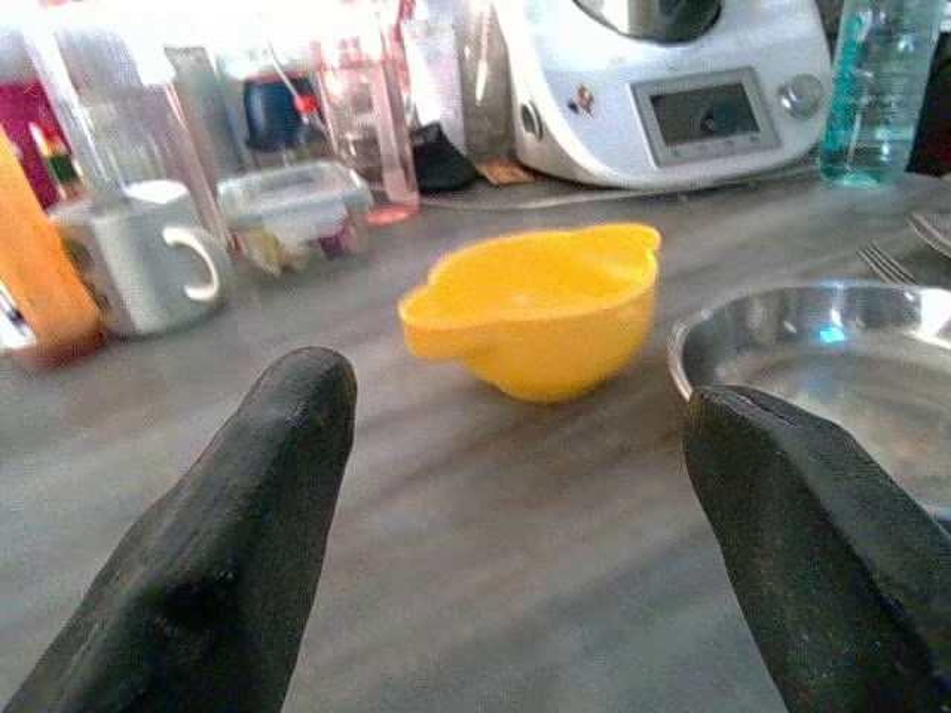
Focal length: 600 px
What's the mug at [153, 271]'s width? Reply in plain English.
The mug at [153, 271] is roughly 8.0 centimetres across.

